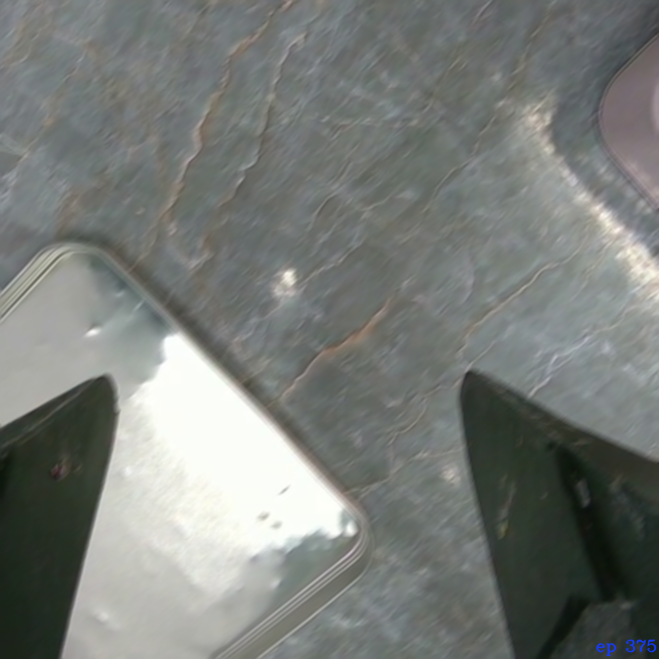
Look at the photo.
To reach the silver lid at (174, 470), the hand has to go left.
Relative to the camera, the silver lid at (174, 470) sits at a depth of 10.5 inches.
